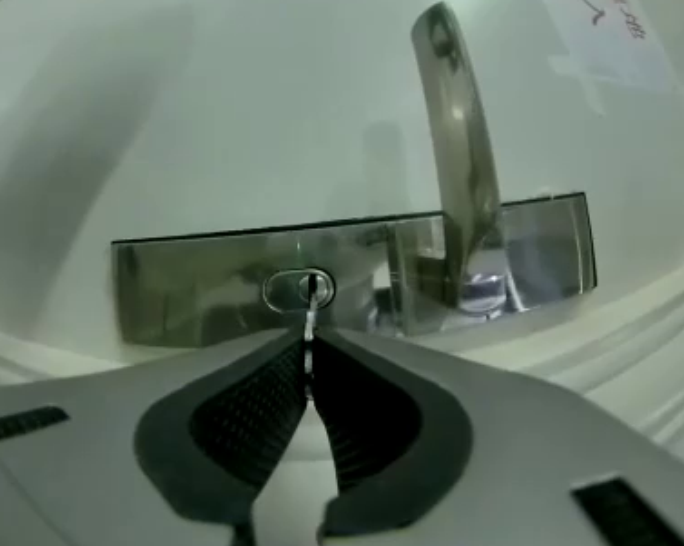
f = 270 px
<question>How far back from the lens is the spot at (423, 291) in centimetres? Just the number.</question>
<answer>15.9</answer>
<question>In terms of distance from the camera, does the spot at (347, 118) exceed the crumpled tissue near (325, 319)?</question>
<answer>not in the image</answer>
<question>Estimate depth: the lock plate near (202, 282). Measure in centimetres. Just the number.</question>
<answer>15.6</answer>
<question>How far away does the handle near (449, 142) sit from the point where this was shot in centimetres? Just the number.</question>
<answer>9.9</answer>
